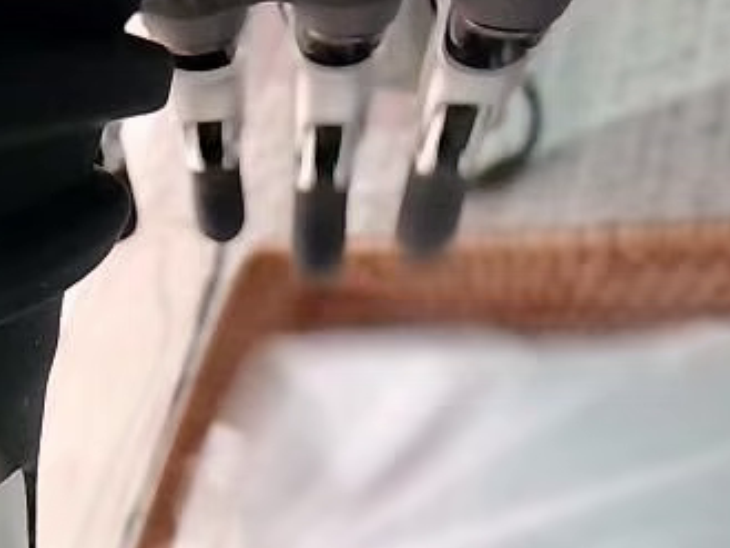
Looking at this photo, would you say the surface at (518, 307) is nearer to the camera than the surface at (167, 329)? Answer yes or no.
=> Yes
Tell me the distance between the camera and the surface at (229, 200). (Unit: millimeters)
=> 176 mm
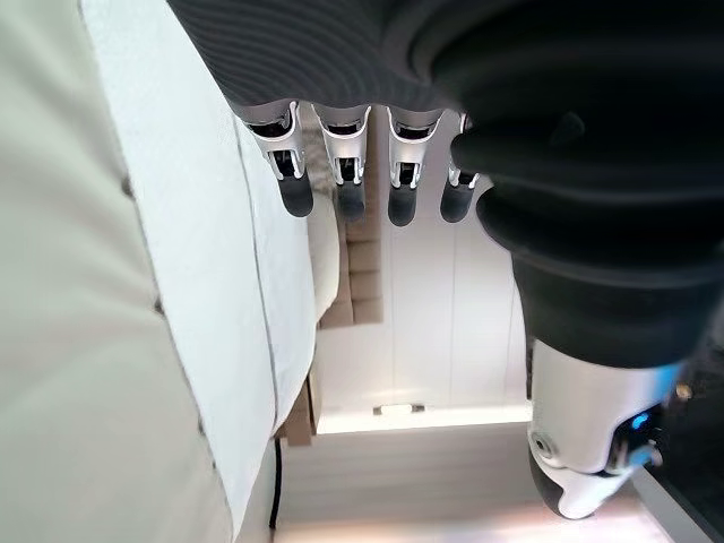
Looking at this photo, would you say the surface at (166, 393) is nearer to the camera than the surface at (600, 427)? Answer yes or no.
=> No
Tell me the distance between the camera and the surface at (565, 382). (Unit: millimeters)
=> 68 mm
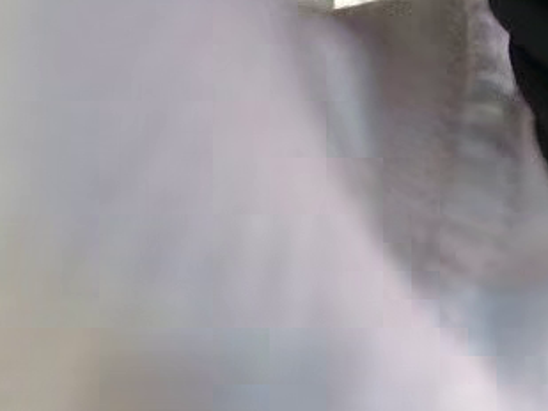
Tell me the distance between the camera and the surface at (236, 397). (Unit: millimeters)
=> 61 mm
